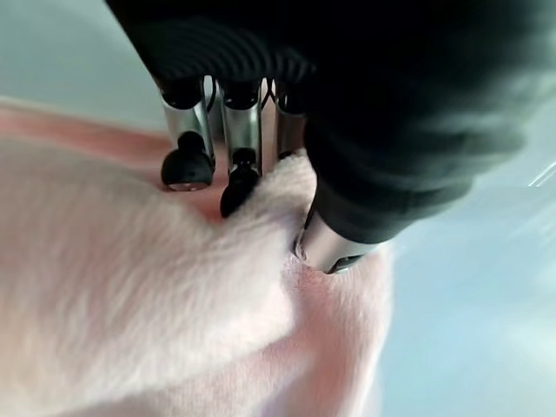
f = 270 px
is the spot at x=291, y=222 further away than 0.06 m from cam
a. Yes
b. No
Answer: a
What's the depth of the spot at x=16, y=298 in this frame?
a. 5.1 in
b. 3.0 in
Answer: a
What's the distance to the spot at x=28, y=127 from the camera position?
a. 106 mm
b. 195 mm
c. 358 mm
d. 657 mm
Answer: b
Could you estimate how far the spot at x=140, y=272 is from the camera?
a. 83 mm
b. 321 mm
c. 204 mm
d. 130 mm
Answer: d
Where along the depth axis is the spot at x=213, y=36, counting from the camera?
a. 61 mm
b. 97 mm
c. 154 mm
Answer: a
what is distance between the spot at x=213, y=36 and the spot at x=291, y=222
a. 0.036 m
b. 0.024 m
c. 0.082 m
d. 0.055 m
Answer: c
